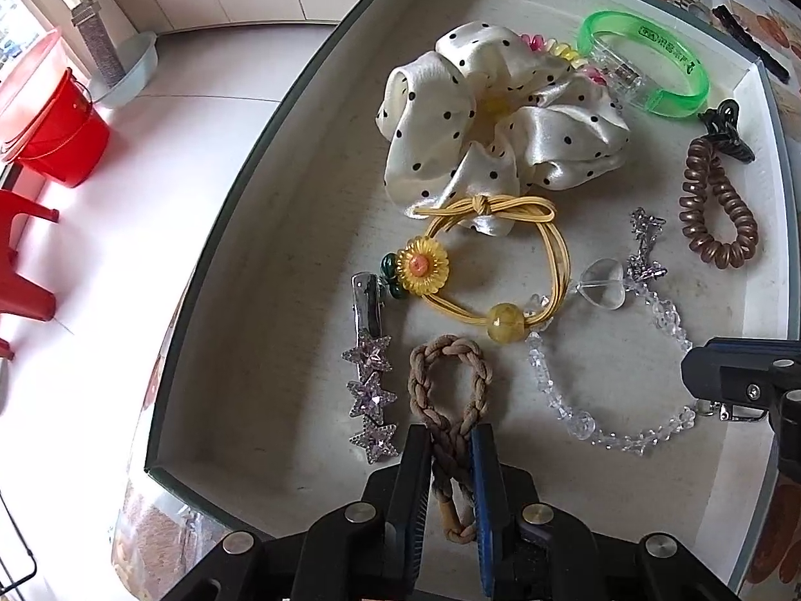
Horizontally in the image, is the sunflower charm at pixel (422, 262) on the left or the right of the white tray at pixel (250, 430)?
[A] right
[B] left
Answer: [A] right
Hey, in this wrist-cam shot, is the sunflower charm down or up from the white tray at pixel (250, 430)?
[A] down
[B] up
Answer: [B] up
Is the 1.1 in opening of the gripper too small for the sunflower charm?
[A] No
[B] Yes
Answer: [A] No
